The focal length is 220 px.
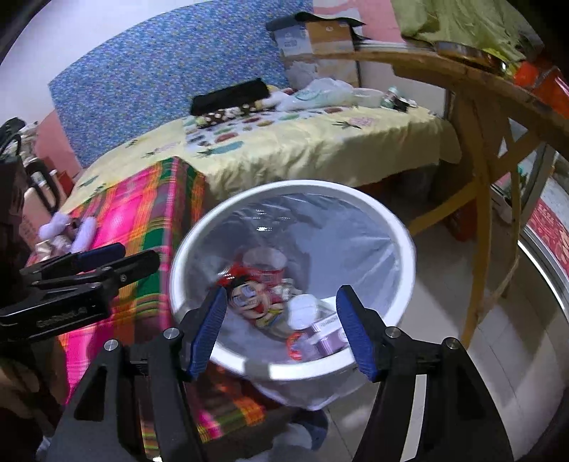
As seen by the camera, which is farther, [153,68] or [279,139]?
[153,68]

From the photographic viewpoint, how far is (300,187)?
282mm

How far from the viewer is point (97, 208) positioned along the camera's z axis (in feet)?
1.21

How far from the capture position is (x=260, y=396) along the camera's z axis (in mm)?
197

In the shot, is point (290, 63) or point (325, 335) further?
point (290, 63)

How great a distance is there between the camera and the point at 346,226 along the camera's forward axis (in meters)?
0.27

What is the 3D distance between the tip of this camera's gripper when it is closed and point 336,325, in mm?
89

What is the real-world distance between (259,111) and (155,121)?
722 mm

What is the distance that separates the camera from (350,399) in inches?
18.05

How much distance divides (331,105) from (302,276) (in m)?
0.86

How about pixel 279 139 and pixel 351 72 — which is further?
pixel 351 72

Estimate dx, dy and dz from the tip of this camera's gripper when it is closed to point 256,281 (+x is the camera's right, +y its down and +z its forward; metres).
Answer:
(-0.027, 0.017, 0.120)

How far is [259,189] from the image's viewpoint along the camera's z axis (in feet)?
0.93

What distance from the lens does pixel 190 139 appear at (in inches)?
33.04

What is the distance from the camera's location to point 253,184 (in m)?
0.59

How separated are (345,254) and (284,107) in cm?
88.3

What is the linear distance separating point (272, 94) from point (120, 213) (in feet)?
3.15

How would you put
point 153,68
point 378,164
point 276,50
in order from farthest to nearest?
point 276,50 > point 153,68 > point 378,164

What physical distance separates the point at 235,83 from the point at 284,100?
498 mm

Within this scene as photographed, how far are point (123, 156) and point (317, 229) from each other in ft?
3.88

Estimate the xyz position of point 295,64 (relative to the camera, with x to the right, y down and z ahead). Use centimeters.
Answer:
(9.6, -99.5, 98.8)

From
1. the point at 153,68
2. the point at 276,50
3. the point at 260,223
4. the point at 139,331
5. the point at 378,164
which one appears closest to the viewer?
the point at 139,331

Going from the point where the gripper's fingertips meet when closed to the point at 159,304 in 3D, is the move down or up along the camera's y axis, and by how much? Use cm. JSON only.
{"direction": "down", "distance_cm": 3.1}

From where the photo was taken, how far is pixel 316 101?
0.84m

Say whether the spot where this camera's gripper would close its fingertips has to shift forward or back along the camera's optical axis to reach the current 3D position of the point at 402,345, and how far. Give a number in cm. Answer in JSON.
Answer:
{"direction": "back", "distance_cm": 6.6}

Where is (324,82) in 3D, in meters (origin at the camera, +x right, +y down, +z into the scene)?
(0.222, -0.739, 0.856)

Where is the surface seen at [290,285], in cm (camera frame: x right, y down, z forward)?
(1.6, 7.1, 30.6)
